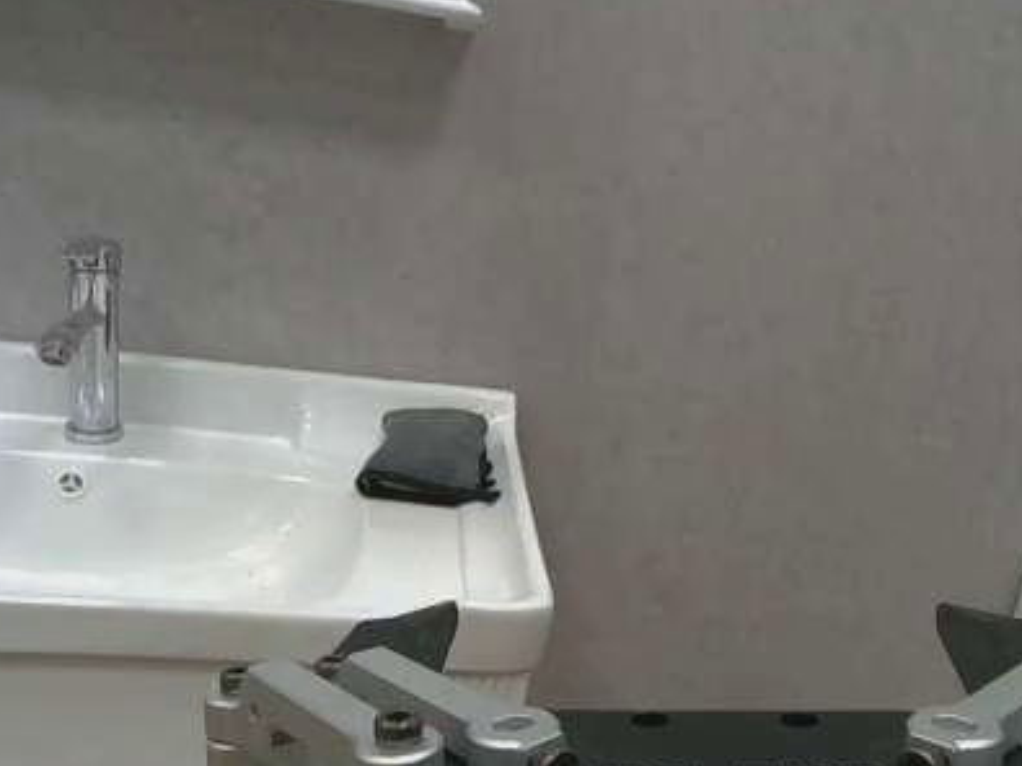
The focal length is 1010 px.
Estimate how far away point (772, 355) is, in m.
1.118
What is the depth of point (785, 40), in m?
1.033
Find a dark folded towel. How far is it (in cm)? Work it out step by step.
Position in the image: (433, 456)
Edges: (371, 456), (487, 456)
Span in pixels = 487 - 371 = 116 px
True span ≈ 10.7 cm
Depth = focal length * true span / span in pixels = 1010 * 10.7 / 116 = 93.2 cm
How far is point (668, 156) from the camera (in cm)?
104.3
